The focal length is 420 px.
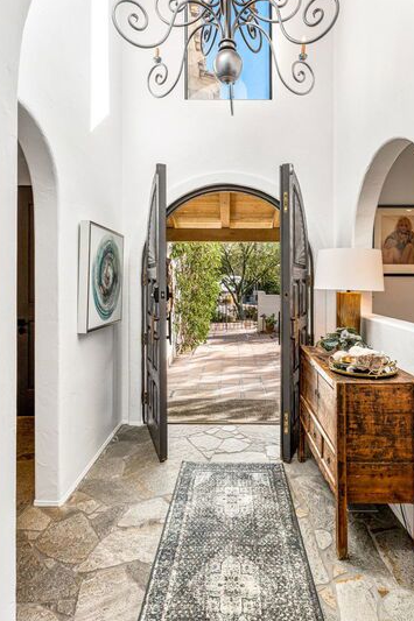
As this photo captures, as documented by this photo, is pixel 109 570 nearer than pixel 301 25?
Yes

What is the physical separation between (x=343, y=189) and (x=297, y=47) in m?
1.52

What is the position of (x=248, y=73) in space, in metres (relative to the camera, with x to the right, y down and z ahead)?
(0.40, -2.24, 3.78)

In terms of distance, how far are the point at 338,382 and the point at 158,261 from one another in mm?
1548

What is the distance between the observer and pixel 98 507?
2.54 meters

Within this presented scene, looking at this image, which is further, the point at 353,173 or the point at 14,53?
the point at 353,173

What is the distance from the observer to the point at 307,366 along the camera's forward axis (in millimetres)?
2897

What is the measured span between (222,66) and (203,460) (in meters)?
2.55

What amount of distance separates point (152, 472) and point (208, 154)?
8.90 ft

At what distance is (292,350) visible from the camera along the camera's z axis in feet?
9.76

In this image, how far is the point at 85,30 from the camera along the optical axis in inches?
109

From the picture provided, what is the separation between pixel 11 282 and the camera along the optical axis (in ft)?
4.02

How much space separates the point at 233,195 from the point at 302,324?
2742 millimetres

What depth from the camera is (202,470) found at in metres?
2.96

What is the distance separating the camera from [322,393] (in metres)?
2.39

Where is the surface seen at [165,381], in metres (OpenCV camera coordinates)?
(-0.30, 0.50, 3.08)

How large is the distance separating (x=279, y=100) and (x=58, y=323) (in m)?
2.82

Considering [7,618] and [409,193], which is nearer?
[7,618]

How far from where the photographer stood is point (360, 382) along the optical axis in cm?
202

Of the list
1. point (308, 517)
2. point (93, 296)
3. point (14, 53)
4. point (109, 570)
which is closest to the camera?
point (14, 53)

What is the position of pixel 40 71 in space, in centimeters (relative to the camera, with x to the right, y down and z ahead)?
(-90, -129, 220)

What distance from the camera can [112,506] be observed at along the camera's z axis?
255 cm

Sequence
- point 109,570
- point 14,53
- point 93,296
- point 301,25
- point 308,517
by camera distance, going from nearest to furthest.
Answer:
point 14,53 → point 109,570 → point 308,517 → point 93,296 → point 301,25
